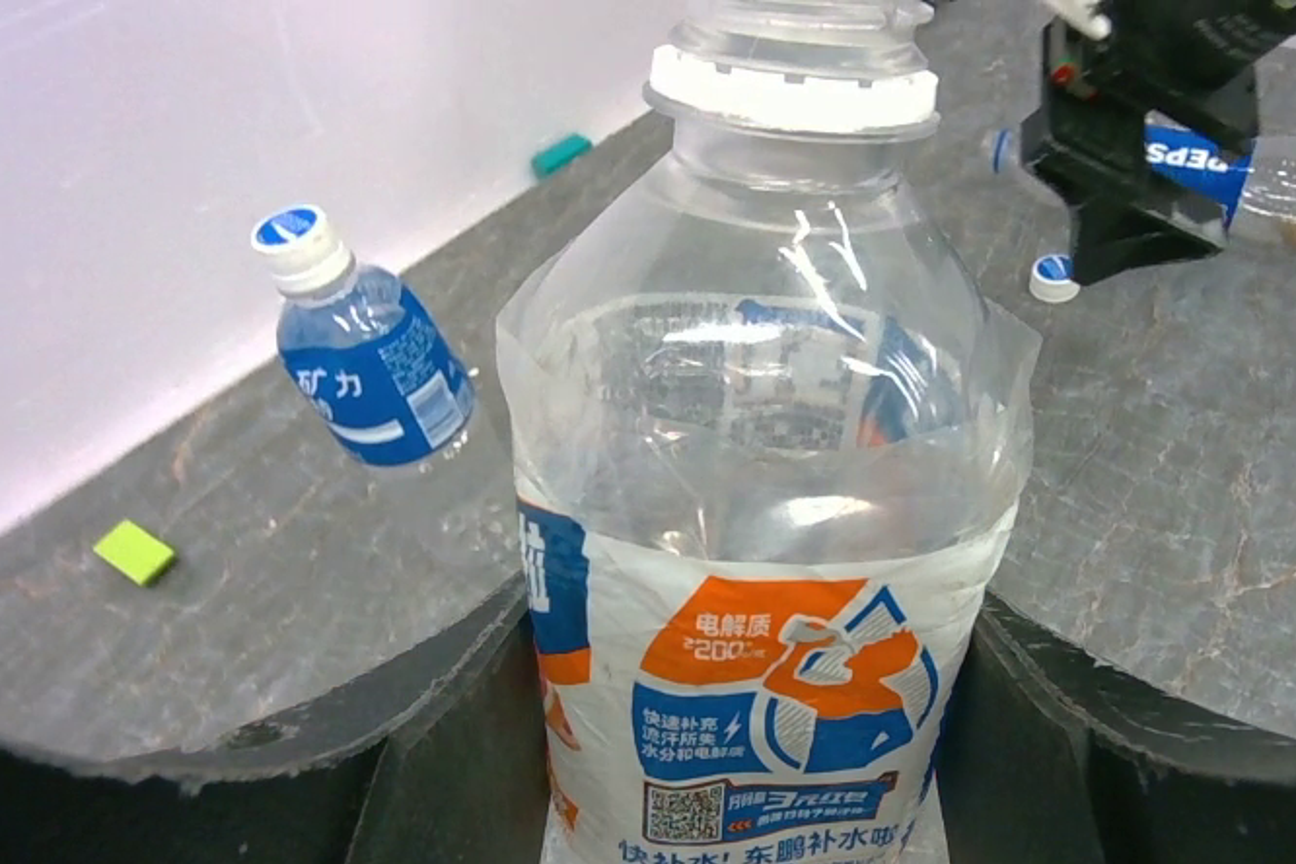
Input: To swap the white cap near column 296, row 242 and the bottle near column 767, row 368, which way should someone at the camera slide the white cap near column 296, row 242, left or right?
(A) right (B) left
Output: A
Input: If x-coordinates increased from the right edge toward the left edge, would the white cap near column 296, row 242 have a higher x-coordinate than the bottle near column 767, row 368?
(A) no (B) yes
Output: B
